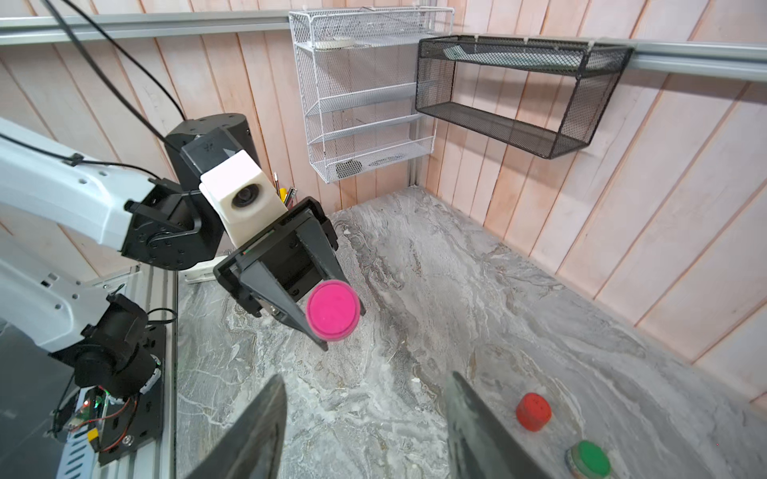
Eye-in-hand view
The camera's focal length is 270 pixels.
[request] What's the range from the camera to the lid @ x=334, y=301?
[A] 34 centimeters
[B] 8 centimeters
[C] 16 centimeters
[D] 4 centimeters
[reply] C
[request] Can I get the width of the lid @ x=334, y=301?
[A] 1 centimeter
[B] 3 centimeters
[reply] B
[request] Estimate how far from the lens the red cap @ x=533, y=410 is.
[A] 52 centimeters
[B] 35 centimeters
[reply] B
